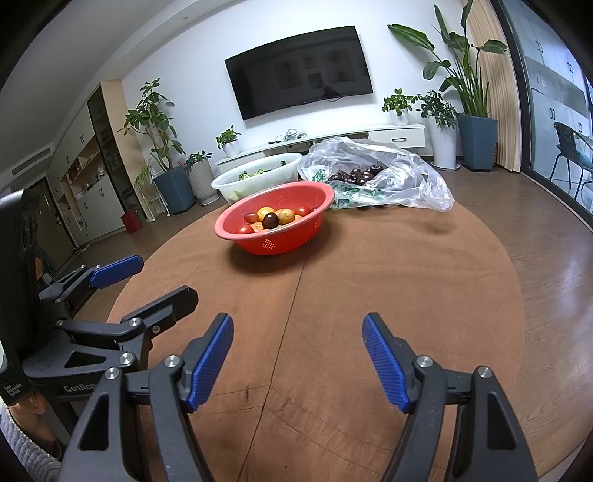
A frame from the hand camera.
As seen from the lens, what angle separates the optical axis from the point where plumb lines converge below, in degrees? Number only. 60
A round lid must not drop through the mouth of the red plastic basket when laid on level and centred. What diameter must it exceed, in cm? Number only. 18
